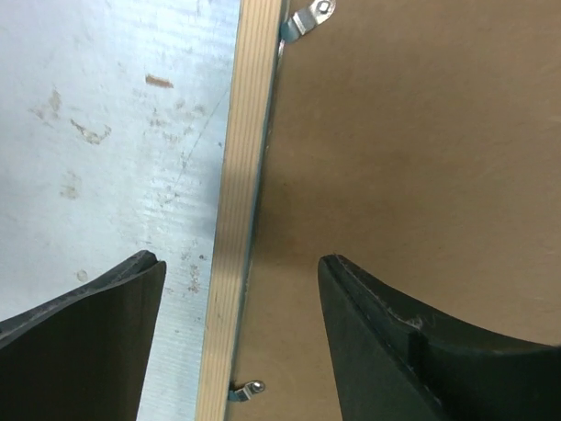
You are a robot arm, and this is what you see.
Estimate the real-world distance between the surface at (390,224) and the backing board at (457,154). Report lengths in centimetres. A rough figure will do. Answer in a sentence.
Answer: The estimated distance from the backing board at (457,154) to the surface at (390,224) is 4 centimetres.
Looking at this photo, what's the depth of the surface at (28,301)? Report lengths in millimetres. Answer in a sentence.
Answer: The z-distance from the camera to the surface at (28,301) is 211 millimetres.
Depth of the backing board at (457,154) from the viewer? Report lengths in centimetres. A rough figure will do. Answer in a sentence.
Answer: Along the camera's viewing axis, the backing board at (457,154) is 17 centimetres out.
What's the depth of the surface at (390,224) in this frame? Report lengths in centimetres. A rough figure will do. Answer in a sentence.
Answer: The surface at (390,224) appears at a camera distance of 18 centimetres.
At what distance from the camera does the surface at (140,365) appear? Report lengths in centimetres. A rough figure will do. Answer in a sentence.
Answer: The camera is separated from the surface at (140,365) by 12 centimetres.
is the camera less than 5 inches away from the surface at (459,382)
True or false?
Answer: True
